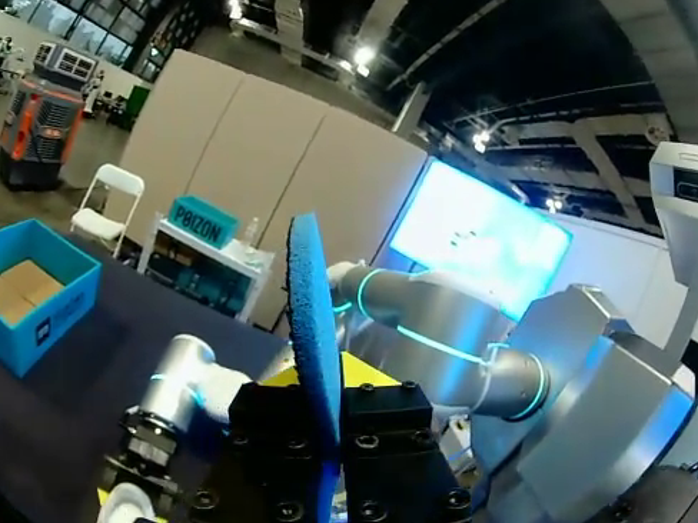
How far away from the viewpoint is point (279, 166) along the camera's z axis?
2087 mm

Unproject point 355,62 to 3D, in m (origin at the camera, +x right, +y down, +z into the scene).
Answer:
(0.194, -4.276, 5.496)

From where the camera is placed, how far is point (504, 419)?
445 millimetres

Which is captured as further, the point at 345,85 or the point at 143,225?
the point at 345,85

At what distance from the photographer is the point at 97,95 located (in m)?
4.093

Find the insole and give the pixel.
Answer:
(309, 319)

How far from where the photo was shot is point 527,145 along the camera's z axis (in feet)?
17.297

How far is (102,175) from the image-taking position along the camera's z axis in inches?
62.57

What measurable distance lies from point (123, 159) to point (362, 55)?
523.1 cm

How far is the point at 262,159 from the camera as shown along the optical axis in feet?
6.800

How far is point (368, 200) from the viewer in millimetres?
2121

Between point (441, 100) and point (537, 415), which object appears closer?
point (537, 415)

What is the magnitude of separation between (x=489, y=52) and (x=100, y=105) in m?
7.656

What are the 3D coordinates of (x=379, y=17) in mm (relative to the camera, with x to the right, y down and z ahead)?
(599, -4130, 3910)

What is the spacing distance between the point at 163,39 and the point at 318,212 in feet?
23.041

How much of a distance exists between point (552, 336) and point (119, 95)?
764.3cm

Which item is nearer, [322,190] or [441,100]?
[322,190]

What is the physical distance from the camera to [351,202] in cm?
212.6

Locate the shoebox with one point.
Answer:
[22,296]
